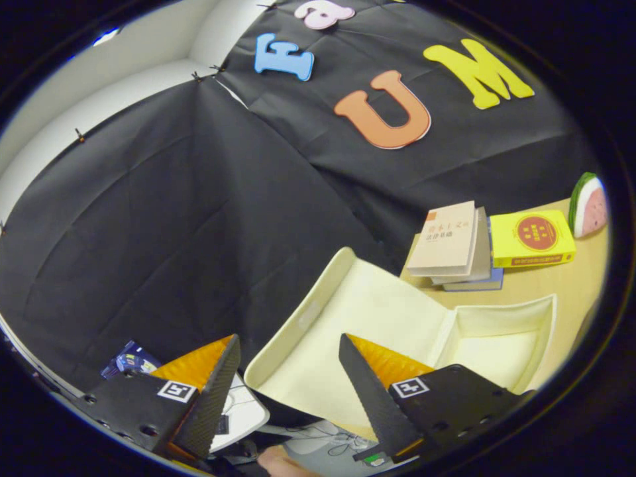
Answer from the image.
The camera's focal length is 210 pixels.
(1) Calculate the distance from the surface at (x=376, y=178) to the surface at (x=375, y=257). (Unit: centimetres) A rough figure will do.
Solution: 45 cm
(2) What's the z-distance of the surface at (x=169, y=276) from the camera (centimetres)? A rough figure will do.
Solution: 67 cm
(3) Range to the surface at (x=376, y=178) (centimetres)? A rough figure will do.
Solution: 86 cm
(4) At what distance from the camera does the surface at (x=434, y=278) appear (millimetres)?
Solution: 500 mm
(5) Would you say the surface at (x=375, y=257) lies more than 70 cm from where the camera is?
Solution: Yes
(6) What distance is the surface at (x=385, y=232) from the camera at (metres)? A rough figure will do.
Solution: 1.02 m
